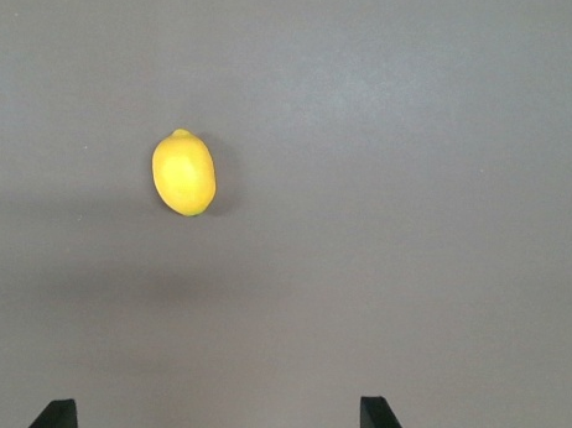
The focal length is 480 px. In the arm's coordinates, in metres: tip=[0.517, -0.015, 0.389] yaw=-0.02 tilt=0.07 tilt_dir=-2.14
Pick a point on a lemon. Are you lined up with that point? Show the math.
Lemon: at (182, 167)
Where the gripper would land: (251, 222)
Gap right in the picture ≈ -0.067 m
Gap up in the picture ≈ 0.066 m
Picture right, in the arm's axes = (cos(yaw), sin(yaw)) = (cos(-0.02), sin(-0.02)) = (1.000, -0.020)
Picture up, in the arm's axes = (-sin(yaw), cos(yaw)) = (0.020, 1.000)
Move = gap right × picture right + gap up × picture up = -0.067 × (1.000, -0.020) + 0.066 × (0.020, 1.000) = (-0.066, 0.067) m
Goal = tip + move = (0.517, -0.015) + (-0.066, 0.067) = (0.451, 0.052) m
Distance to move = √((-0.066)² + 0.067²) = 0.094 m
Lined up (within 0.02 m)? 0.094 ≥ 0.02, so no
